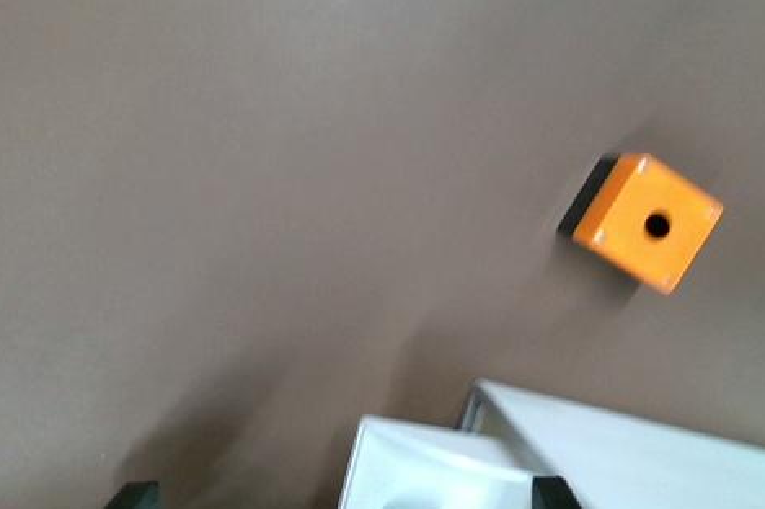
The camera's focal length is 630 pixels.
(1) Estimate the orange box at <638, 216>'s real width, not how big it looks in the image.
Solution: 9.6 centimetres
